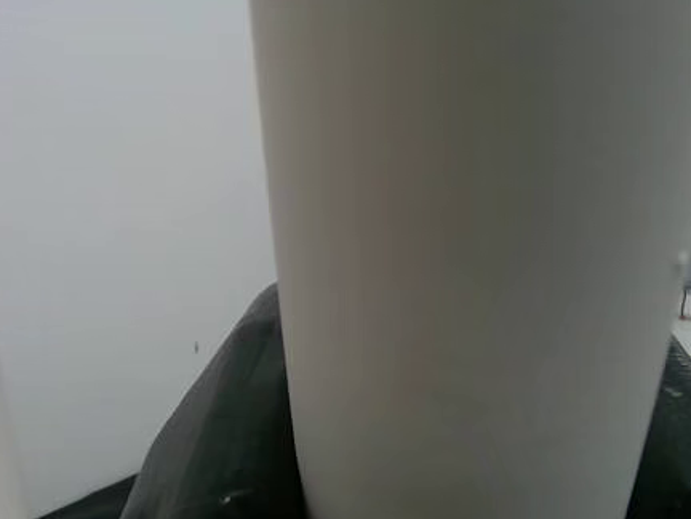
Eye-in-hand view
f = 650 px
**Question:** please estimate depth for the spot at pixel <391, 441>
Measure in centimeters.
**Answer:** ~5.3 centimeters

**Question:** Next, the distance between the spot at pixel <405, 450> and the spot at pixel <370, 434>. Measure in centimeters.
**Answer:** ~0.3 centimeters

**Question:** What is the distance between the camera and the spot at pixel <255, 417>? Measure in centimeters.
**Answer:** ~6.1 centimeters

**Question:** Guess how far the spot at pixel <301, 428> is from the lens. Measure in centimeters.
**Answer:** ~5.9 centimeters

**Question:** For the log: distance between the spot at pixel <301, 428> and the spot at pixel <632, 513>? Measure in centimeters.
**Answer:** ~3.1 centimeters

